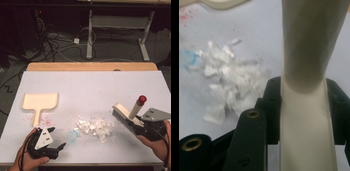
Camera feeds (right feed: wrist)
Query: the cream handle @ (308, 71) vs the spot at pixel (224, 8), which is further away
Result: spot at pixel (224, 8)
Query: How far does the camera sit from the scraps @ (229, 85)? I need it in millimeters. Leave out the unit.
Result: 246
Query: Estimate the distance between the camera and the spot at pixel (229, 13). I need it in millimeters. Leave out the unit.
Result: 366
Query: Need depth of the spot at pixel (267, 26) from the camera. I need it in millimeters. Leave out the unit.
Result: 340
